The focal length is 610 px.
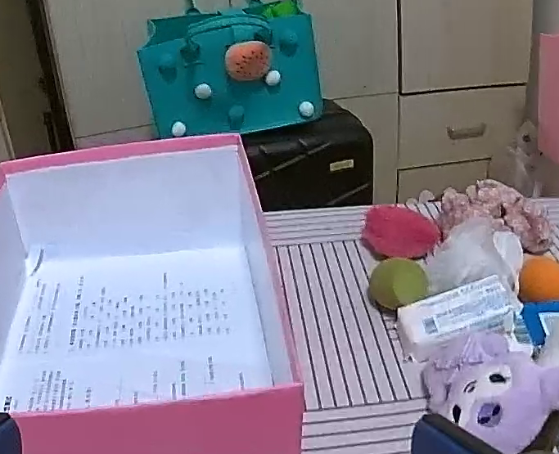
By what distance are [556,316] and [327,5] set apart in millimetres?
915

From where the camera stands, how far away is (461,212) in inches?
20.81

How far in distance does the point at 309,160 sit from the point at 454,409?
780 millimetres

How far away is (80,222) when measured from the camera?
1.676ft

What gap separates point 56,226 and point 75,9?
0.72 m

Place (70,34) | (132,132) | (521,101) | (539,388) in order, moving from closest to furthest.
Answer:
(539,388) < (70,34) < (132,132) < (521,101)

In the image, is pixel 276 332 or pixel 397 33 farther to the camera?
pixel 397 33

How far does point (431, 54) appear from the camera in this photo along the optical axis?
128.4 centimetres

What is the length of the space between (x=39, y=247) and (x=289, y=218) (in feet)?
0.77

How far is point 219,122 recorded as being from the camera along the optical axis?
1060mm

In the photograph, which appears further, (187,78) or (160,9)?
(160,9)

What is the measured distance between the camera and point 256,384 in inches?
15.70

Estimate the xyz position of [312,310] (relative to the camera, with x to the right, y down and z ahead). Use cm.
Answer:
(2.6, 6.4, 47.4)

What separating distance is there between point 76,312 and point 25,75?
1040mm

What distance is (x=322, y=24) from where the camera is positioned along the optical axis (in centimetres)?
120.1

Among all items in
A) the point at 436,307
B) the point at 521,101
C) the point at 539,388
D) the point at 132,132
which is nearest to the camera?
the point at 539,388

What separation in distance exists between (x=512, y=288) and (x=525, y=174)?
1009 millimetres

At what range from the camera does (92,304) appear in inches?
18.99

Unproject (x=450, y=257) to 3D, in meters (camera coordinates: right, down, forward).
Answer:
(0.133, 0.022, 0.462)

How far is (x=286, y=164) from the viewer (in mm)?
1081

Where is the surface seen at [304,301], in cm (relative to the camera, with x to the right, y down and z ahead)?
(2.0, 5.8, 48.2)

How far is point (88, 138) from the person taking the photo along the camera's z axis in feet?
3.95
